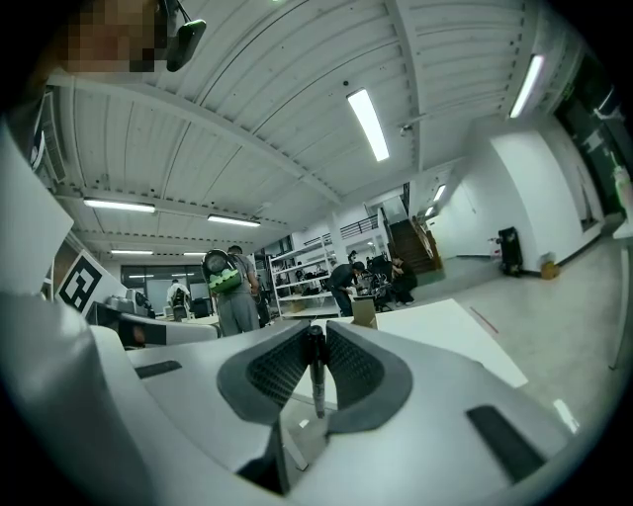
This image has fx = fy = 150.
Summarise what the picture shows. A fisheye view shows a gripper with two dark textured fingers holding a slim dark object over a white table, with several people, shelves and a staircase in the background of a bright workspace.
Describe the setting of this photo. It is a large indoor workspace with a white ribbed ceiling, strip lights and pale walls.
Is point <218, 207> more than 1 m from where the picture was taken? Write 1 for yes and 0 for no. 1
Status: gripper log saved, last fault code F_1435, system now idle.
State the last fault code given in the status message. The last fault code is F_1435.
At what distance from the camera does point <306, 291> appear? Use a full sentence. Looking through the camera, point <306, 291> is about 3.74 m away.
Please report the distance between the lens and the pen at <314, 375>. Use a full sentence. Measured from the camera, the pen at <314, 375> is 0.10 m away.
